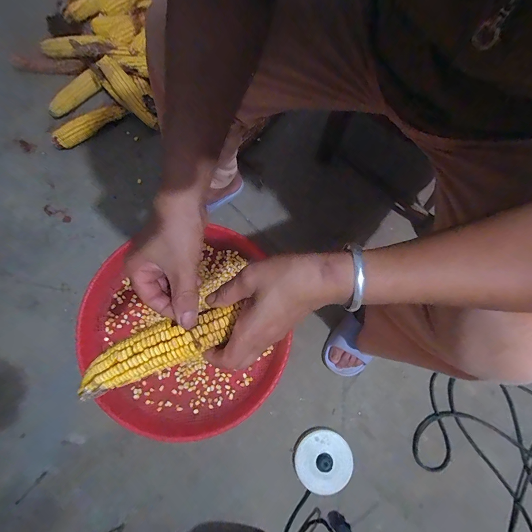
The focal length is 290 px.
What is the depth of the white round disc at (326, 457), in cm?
64.2
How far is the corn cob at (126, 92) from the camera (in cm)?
76.2
